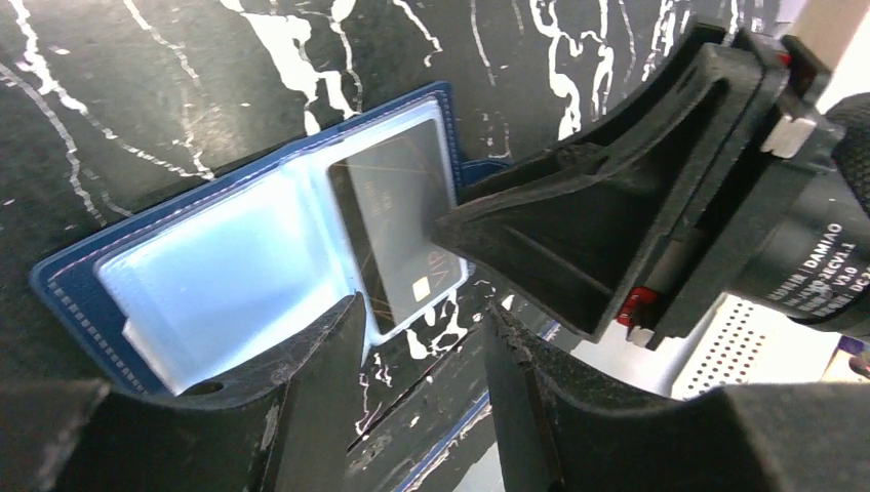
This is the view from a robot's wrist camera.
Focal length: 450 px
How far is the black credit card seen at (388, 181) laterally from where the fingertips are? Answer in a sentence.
I need to move sideways to line up with the black credit card, and the move is 1.3 cm left.
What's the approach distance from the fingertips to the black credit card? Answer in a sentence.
The along-axis distance from the fingertips to the black credit card works out to 5.3 cm.
